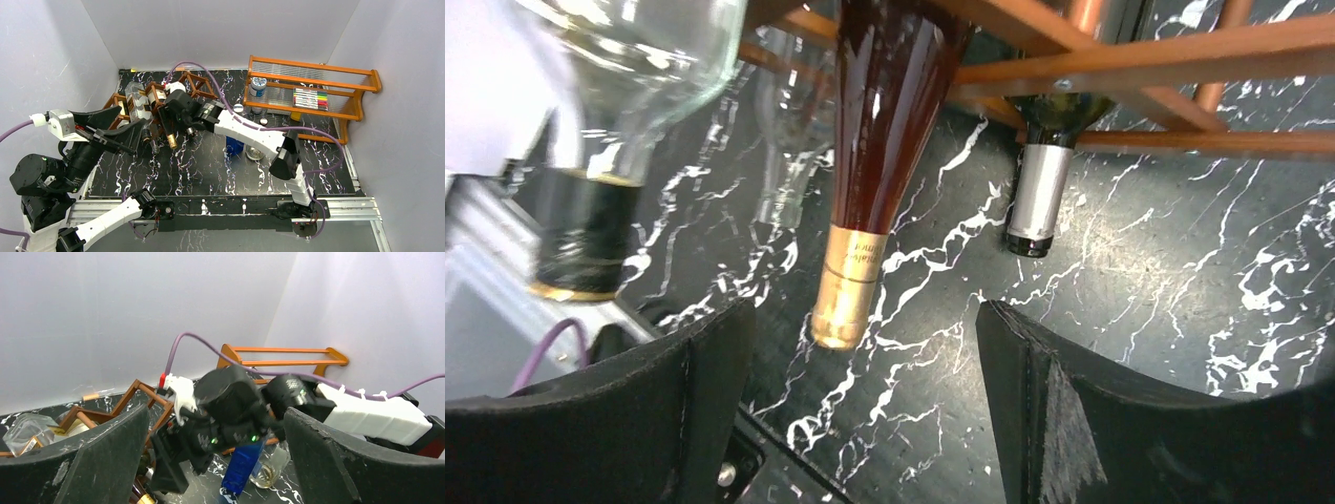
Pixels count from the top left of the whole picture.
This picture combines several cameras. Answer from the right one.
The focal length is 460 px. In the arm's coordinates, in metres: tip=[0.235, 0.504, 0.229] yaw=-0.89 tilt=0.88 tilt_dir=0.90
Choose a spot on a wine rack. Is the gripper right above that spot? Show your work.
Wine rack: at (1127, 63)
Going straight down, the gripper lands at: (945, 273)
Gap right in the picture ≈ 0.085 m
Gap up in the picture ≈ 0.083 m
Picture right, in the arm's axes = (cos(yaw), sin(yaw)) = (cos(-0.89), sin(-0.89)) = (0.629, -0.777)
Picture up, in the arm's axes = (-sin(yaw), cos(yaw)) = (0.777, 0.629)
Move = gap right · picture right + gap up · picture up = 0.085 · (0.629, -0.777) + 0.083 · (0.777, 0.629) = (0.118, -0.014) m
New position = tip + move = (0.235, 0.504) + (0.118, -0.014) = (0.353, 0.490) m
Length of the move = √(0.118² + (-0.014)²) = 0.119 m
Lined up (within 0.02 m)? 0.119 ≥ 0.02, so no
